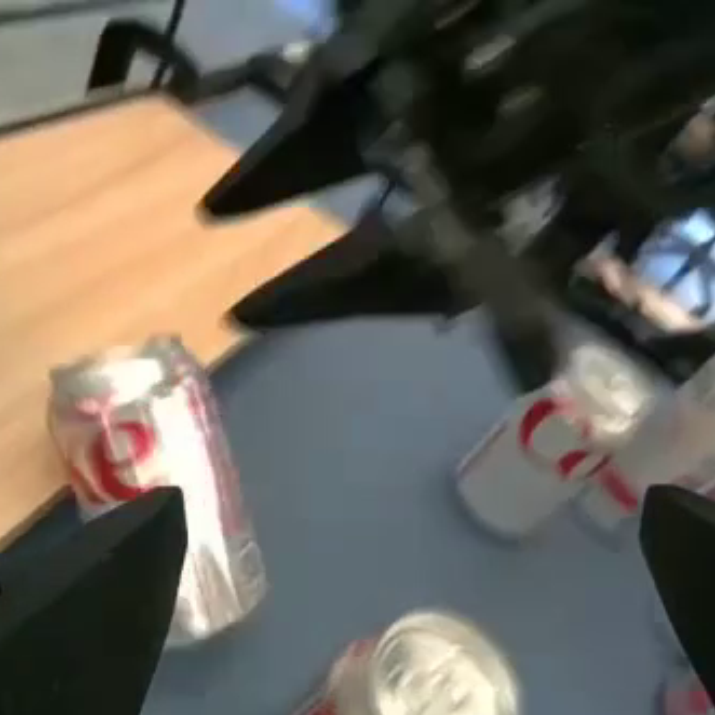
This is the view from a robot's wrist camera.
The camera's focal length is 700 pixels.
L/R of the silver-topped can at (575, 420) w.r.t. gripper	Right.
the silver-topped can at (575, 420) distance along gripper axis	10.6 in.
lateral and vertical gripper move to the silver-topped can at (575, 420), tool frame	4.6 in to the right / 3.6 in down.
